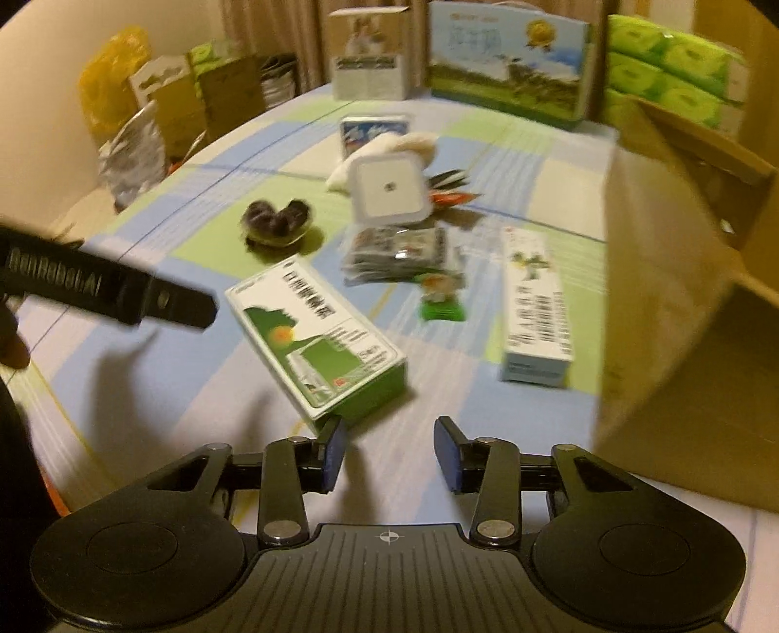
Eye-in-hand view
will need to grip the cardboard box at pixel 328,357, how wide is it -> 5.7 cm
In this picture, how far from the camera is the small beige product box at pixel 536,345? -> 18.6 cm
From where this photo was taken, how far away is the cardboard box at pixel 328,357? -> 18.0 cm
